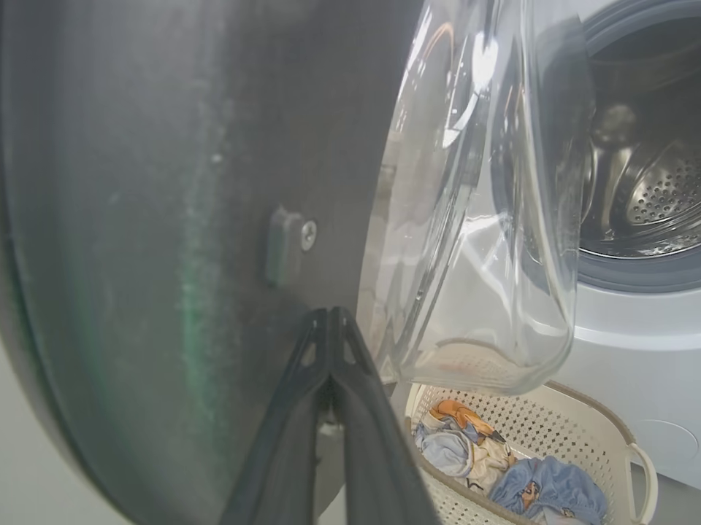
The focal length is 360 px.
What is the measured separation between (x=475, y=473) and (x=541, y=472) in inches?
3.43

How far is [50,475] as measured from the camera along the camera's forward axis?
465 mm

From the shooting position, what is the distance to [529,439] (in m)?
0.58

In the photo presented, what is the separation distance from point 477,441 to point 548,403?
0.416 feet

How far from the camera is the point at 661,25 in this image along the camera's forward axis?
33.1 centimetres

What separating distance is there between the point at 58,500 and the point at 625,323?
778mm

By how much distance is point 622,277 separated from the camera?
0.47m

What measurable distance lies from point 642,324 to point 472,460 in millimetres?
287

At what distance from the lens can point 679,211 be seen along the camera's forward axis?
59.9 cm

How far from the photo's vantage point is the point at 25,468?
46.8cm

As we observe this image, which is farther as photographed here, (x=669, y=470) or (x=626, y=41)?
(x=669, y=470)

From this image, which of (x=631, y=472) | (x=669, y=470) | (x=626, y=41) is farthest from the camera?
(x=669, y=470)

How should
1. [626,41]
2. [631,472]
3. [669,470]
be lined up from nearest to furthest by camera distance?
1. [626,41]
2. [631,472]
3. [669,470]

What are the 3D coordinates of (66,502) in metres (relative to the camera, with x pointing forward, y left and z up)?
(0.440, 0.365, -0.310)

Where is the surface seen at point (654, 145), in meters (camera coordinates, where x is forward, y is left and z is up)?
(0.581, -0.492, 0.190)

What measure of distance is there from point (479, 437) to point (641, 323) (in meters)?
0.27

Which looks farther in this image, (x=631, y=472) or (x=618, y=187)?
(x=618, y=187)

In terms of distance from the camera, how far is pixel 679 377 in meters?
0.47

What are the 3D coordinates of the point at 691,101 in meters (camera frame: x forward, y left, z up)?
(0.517, -0.500, 0.236)

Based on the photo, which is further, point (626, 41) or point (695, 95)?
point (695, 95)

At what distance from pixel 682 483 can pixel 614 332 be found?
29.5 centimetres

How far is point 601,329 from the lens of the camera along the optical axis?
0.50m

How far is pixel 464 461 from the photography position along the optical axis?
1.637 feet
